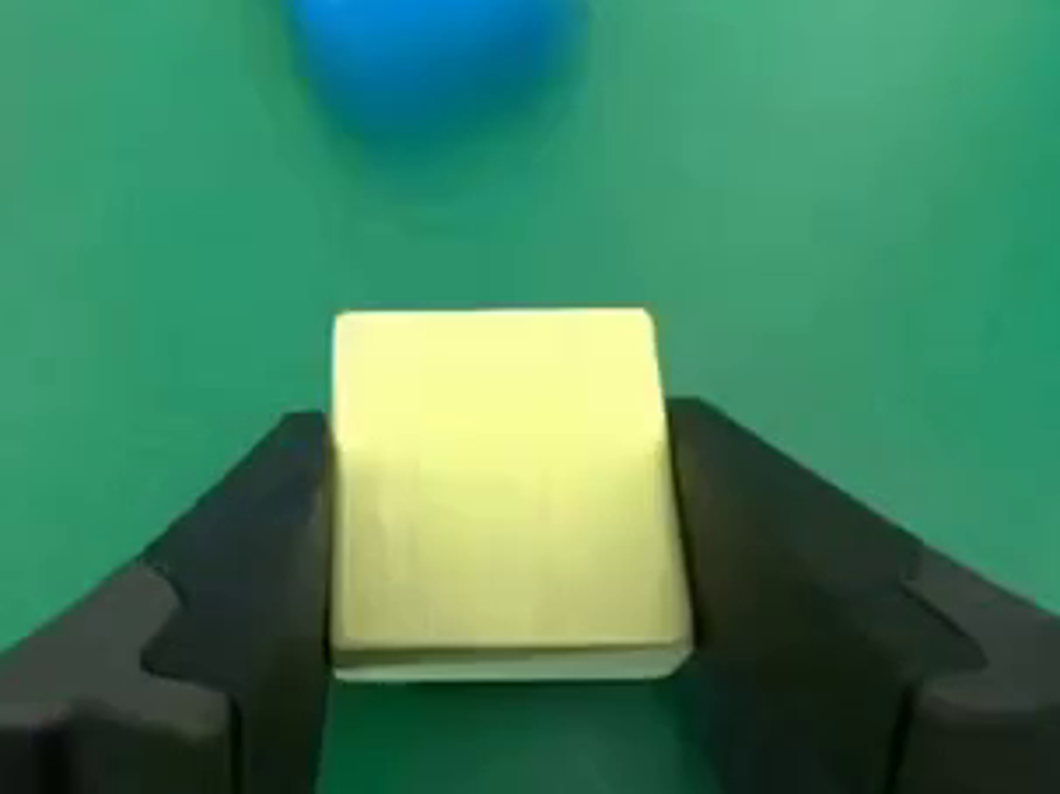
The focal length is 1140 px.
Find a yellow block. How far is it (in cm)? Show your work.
Pixel: (505, 487)
Opposite edges: (512, 309), (512, 680)
Size in the image = 680 − 309 = 371 px
True size ≈ 3.2 cm
Depth = focal length × true size ÷ size in the image = 1140 × 3.2 ÷ 371 = 9.8 cm
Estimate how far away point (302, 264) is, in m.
0.12
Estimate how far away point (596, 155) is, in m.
0.12
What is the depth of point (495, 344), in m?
0.10
